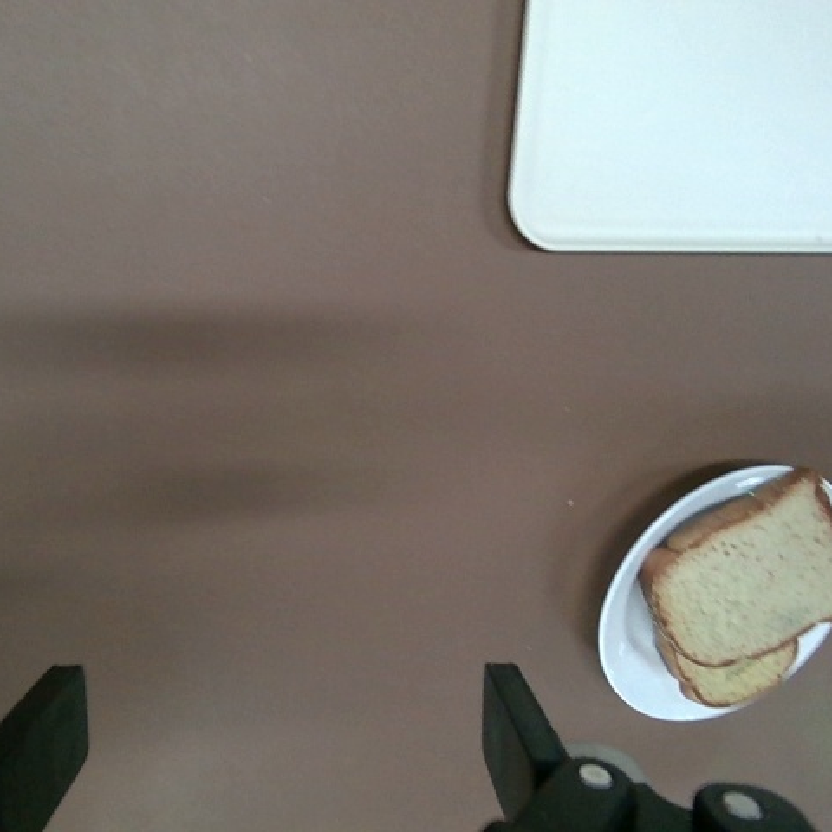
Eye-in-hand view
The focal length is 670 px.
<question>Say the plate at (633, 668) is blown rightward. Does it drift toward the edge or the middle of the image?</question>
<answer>The edge.</answer>
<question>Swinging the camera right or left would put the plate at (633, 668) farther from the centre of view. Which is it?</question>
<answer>Left.</answer>
